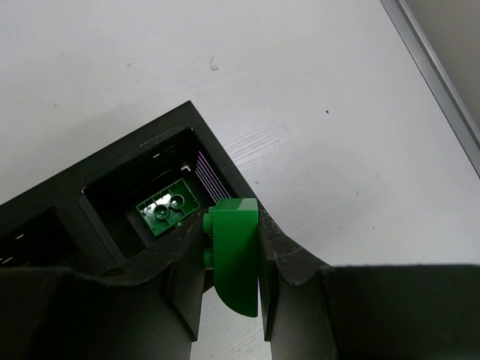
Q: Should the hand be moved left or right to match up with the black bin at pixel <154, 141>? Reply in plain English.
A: Measured against the claw, the black bin at pixel <154, 141> lies left.
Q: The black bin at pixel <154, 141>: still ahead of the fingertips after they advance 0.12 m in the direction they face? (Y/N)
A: N
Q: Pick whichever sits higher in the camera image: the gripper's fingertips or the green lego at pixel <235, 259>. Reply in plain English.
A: The gripper's fingertips are higher in the camera image.
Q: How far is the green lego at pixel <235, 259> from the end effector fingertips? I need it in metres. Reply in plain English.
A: Distance from the fingertips to the green lego at pixel <235, 259>: 0.031 m.
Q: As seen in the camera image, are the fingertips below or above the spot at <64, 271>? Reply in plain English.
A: The fingertips appear above the spot at <64, 271> in the camera image.
